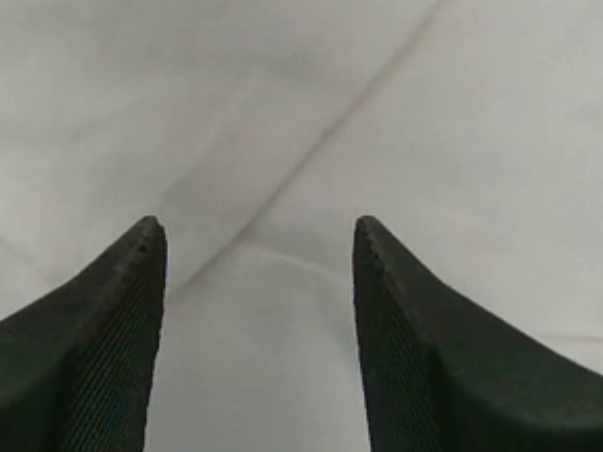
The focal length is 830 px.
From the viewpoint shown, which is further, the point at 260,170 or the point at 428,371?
the point at 260,170

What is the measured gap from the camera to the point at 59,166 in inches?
8.02

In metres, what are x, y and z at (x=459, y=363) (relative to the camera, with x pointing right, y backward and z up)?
(0.016, -0.084, -0.013)

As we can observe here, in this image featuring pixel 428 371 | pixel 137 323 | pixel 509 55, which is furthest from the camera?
pixel 509 55

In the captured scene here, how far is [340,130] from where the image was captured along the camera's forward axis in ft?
0.661

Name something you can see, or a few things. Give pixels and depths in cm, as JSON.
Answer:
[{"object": "cream t-shirt", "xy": [283, 15], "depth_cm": 19.5}]

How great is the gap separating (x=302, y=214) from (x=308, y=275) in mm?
16

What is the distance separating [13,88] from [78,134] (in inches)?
0.78

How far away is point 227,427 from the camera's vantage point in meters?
0.221

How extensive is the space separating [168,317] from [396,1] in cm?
9.8

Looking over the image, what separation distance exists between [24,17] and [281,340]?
103 mm

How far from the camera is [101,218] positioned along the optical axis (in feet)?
0.680

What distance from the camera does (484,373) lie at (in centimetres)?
8.2

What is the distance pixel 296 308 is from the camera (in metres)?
0.213

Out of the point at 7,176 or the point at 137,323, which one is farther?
the point at 7,176

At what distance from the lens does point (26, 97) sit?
199 millimetres

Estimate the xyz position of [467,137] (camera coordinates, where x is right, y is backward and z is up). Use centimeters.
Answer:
(4.1, -20.2, 2.2)

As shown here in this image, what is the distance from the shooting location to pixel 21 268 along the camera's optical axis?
0.211 meters
